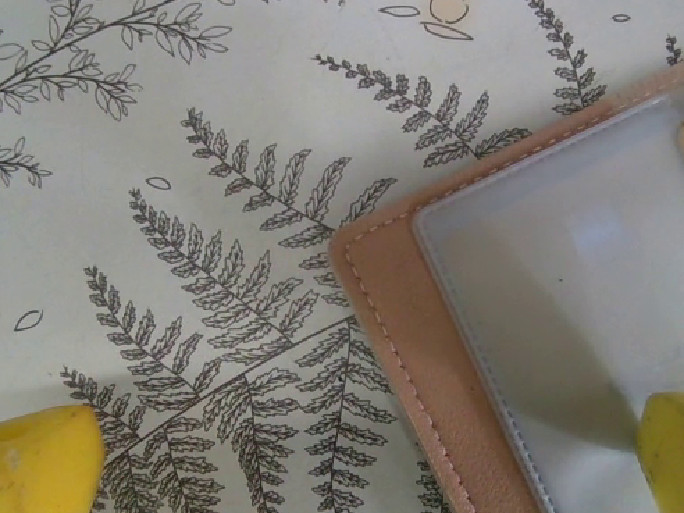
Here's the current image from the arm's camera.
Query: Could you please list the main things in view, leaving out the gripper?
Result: Brown holder with clear window, leaf-patterned surface
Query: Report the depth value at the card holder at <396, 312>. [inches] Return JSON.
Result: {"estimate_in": 4.1}
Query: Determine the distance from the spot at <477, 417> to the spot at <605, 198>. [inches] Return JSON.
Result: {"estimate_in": 1.9}
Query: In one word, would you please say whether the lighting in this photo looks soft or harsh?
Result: Soft
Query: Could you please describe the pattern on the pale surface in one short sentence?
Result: It has dark line drawings of fern fronds and leafy sprigs.
